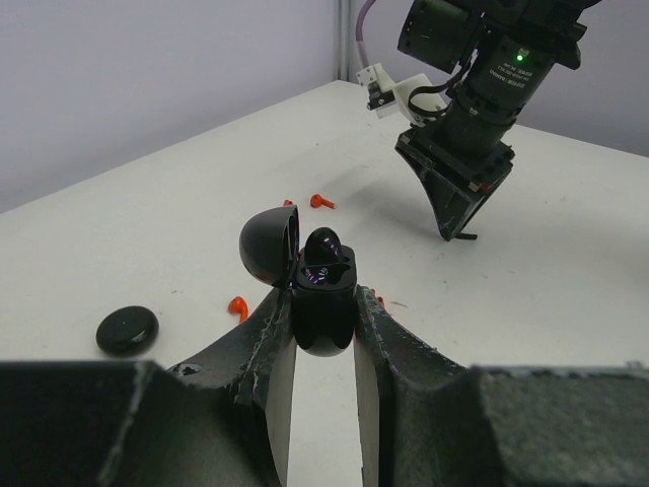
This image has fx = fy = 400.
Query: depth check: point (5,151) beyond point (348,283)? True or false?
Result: true
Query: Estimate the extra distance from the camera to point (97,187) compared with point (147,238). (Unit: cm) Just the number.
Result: 8.5
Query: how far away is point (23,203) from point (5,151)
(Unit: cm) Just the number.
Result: 7.1
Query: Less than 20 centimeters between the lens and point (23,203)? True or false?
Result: false
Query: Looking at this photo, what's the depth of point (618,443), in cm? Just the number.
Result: 3.0
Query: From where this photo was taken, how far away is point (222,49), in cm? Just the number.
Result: 66.5
